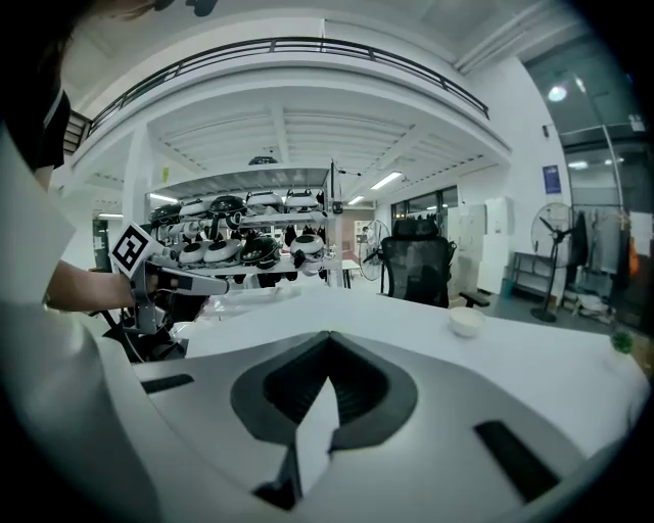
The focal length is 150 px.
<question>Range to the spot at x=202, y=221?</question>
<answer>105 cm</answer>
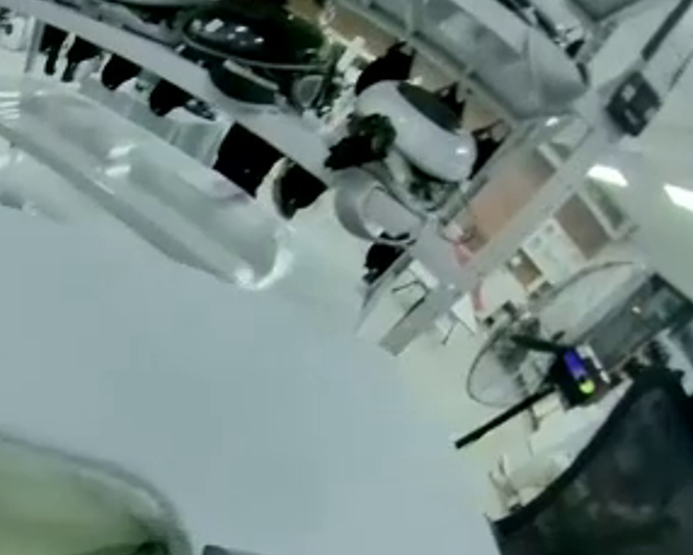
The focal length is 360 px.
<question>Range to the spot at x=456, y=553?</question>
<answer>19 cm</answer>
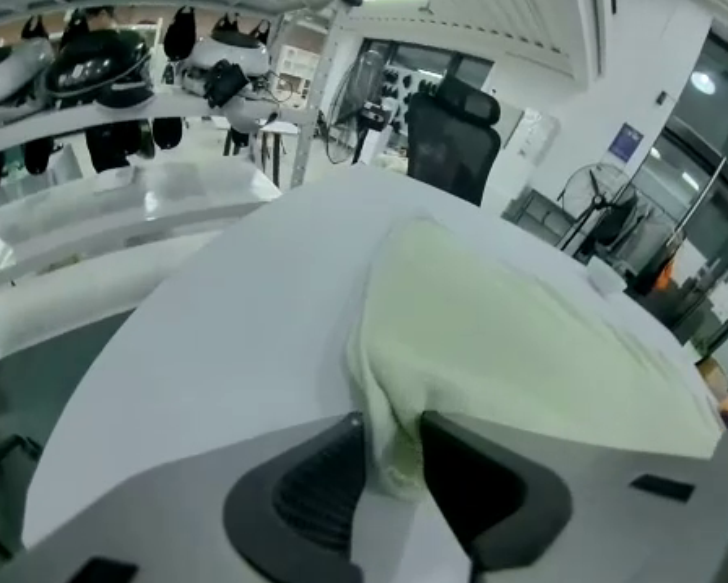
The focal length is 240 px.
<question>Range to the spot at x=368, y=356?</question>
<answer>14 cm</answer>
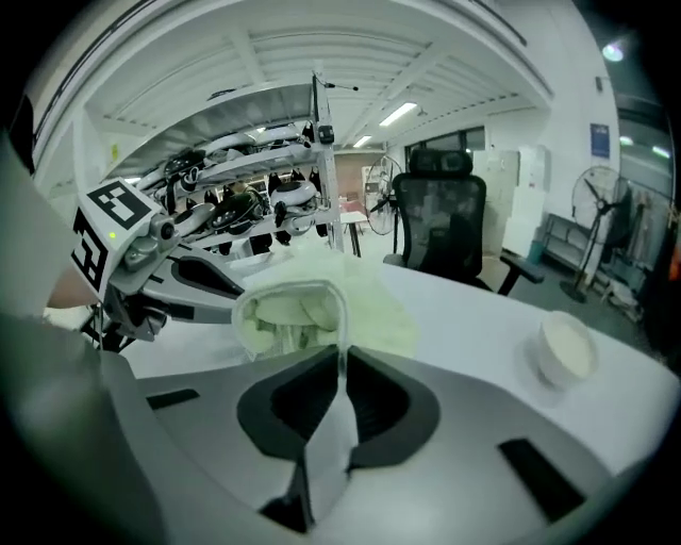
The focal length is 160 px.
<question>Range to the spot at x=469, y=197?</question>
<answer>67 cm</answer>
